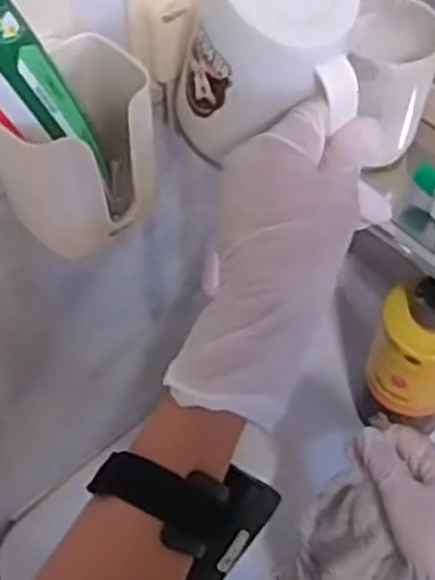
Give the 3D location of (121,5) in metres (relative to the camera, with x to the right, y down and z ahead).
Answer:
(-0.050, -0.149, 0.456)

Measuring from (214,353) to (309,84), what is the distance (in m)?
0.15

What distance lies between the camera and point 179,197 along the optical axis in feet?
1.97

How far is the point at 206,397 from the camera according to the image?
35.5cm

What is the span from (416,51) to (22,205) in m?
0.29

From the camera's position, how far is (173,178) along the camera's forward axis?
0.59 meters

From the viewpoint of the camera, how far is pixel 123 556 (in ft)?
1.10

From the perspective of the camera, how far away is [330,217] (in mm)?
399

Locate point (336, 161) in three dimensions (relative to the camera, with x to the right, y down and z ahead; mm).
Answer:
(60, -63, 412)

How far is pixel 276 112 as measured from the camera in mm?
424

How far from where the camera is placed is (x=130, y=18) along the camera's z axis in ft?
1.52

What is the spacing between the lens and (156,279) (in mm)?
644

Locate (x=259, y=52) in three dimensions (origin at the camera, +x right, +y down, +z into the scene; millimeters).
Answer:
(21, -114, 412)

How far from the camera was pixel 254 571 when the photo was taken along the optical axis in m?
0.74
